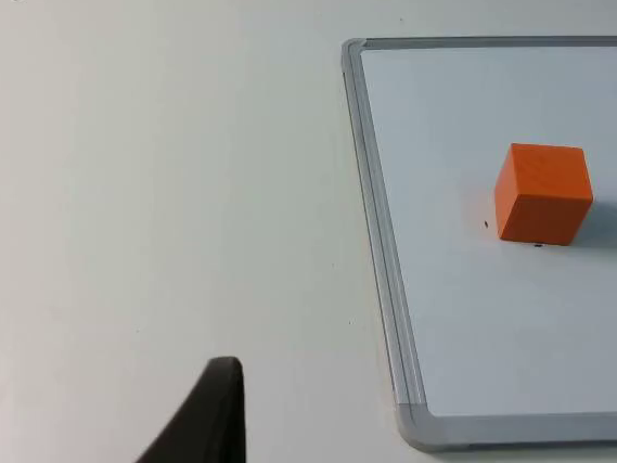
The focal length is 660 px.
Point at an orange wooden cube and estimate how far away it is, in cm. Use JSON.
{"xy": [542, 193], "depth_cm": 43.5}
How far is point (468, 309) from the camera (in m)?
0.442
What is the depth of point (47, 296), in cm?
45.0
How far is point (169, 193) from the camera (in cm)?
51.3
